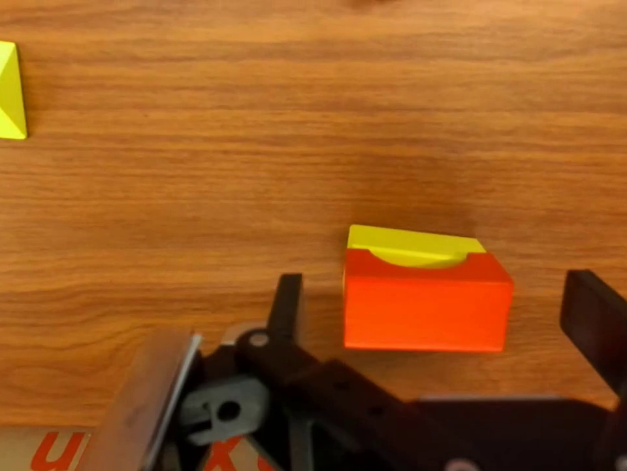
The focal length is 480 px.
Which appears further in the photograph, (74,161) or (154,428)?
(74,161)

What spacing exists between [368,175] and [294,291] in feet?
0.32

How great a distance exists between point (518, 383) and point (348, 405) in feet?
0.69

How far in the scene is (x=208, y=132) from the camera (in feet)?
0.72

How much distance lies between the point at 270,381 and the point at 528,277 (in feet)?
0.59

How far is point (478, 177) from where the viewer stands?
22.0cm

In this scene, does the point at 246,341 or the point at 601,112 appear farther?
the point at 601,112

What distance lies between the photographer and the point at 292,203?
229 mm

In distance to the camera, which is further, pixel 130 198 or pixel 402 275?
pixel 130 198

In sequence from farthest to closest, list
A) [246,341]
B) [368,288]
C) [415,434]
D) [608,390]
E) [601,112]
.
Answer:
[608,390], [601,112], [368,288], [246,341], [415,434]

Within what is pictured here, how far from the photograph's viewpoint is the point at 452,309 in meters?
0.18

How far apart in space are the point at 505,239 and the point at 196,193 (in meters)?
0.15

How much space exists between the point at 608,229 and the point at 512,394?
115 mm

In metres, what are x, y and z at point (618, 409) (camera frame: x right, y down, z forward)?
(0.051, 0.029, 0.077)

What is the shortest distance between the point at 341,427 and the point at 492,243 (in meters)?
0.17

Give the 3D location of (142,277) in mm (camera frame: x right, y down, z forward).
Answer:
(-84, 21, 246)

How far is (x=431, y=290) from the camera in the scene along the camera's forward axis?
0.18 metres

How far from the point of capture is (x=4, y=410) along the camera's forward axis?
280 mm

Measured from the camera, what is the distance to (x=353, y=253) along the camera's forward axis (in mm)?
206

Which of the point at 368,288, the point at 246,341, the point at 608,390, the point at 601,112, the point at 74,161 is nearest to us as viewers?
the point at 246,341

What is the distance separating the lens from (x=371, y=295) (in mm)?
184

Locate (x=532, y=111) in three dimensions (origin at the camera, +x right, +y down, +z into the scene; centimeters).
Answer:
(9.9, -5.6, 20.9)

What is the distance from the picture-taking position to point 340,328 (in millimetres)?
251
